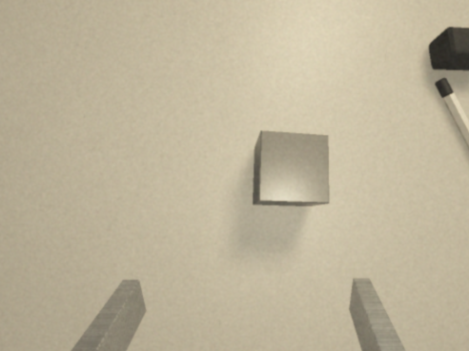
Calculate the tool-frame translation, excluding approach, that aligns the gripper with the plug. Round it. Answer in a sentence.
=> Lining up the fingers on the plug means moving them 15 centimeters right and 9 centimeters up.
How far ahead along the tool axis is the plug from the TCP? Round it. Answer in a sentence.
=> The axial distance from the jaws to the plug is 15 centimeters.
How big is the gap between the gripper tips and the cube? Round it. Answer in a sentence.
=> From the end effector fingertips to the cube it is 7 centimeters.
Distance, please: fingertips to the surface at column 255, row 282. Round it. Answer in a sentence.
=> The separation between the fingertips and the surface at column 255, row 282 measures 8 centimeters.
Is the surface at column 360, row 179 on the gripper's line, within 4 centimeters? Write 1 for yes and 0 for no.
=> 0
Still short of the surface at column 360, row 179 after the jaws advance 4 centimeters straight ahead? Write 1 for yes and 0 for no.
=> 1
